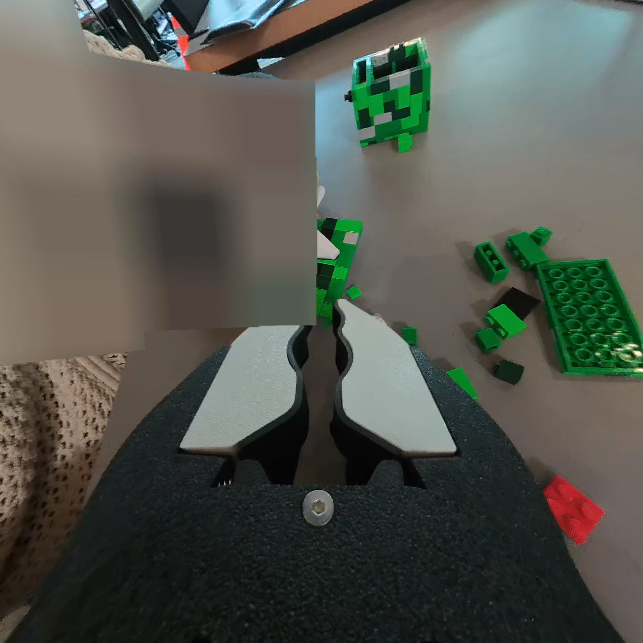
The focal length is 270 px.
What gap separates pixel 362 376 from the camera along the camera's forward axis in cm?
8.2

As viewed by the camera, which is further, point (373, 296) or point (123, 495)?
point (373, 296)

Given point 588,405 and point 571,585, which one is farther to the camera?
point 588,405

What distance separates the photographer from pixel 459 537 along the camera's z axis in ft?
0.15

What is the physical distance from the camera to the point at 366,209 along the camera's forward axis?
0.23 meters

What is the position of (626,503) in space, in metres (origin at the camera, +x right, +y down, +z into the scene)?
(0.119, 0.071, 0.105)

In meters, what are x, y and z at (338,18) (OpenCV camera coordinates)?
(0.028, -0.505, 0.450)

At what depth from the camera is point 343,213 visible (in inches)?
9.17

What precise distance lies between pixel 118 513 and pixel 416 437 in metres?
0.06

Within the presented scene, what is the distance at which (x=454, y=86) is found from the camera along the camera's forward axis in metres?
0.28

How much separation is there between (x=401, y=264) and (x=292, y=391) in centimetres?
14.3

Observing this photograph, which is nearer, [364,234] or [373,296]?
[373,296]

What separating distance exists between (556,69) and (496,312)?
0.897 ft

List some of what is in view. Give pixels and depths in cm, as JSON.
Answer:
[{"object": "green block tower", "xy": [391, 95], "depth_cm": 23.4}, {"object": "studded green plate", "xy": [591, 313], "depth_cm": 13.7}]

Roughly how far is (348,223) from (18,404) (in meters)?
0.26

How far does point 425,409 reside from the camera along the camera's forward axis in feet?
0.24

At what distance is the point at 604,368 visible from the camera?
0.398 feet

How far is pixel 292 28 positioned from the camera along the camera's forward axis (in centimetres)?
43.5
